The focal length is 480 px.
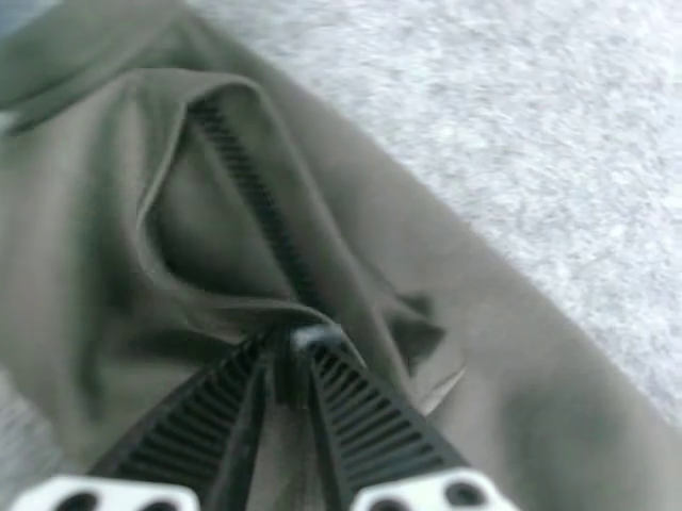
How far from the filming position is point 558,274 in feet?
0.551

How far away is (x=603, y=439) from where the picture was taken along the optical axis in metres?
0.136

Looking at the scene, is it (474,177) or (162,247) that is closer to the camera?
(162,247)

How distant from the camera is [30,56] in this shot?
155mm

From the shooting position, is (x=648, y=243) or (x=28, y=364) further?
(x=648, y=243)

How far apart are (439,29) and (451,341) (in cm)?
12.0

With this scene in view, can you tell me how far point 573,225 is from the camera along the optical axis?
17.4 cm

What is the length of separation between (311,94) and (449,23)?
66mm

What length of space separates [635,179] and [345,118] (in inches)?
4.40

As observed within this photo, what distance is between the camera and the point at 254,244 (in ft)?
0.457

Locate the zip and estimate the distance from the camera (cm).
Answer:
(250, 192), 14.6 cm

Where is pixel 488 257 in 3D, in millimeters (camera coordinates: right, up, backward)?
(50, -2, -158)

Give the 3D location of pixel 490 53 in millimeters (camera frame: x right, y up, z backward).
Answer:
(60, 76, -188)

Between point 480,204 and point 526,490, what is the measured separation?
0.090 m

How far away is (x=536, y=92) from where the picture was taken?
0.186 m

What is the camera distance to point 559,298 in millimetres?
165

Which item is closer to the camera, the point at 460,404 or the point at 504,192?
the point at 460,404

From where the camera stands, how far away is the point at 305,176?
148mm
